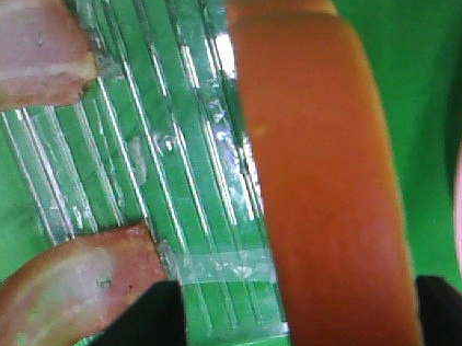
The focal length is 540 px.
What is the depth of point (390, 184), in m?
0.074
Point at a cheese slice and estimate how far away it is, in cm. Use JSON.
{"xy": [308, 89], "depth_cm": 7.6}
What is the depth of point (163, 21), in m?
0.192
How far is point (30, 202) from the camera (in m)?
0.216
